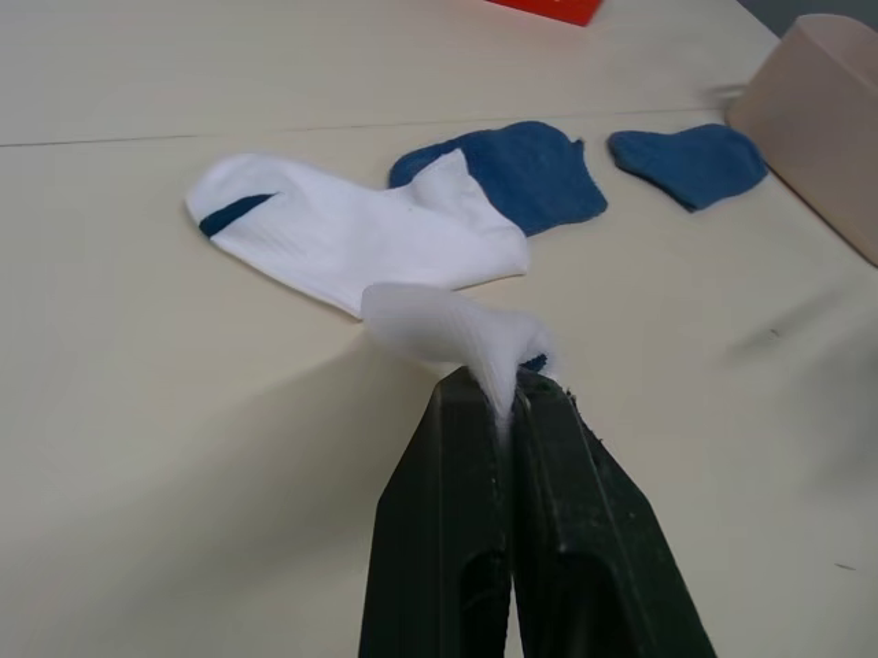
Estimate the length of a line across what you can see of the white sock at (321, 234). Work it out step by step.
Actual size ≈ 16.9 cm
Endpoints: (211, 237), (521, 231)
Size in pixels = sqrt((521 - 211)^2 + (237 - 231)^2) = 310 px
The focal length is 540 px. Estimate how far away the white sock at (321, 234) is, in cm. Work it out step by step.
Depth = focal length * actual size / size in pixels = 540 * 16.9 / 310 = 29.4 cm
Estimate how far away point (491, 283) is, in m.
0.30
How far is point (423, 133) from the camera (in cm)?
36.2
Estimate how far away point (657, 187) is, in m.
0.42
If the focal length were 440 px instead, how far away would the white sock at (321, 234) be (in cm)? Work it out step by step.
Depth = focal length * actual size / size in pixels = 440 * 16.9 / 310 = 24.0 cm
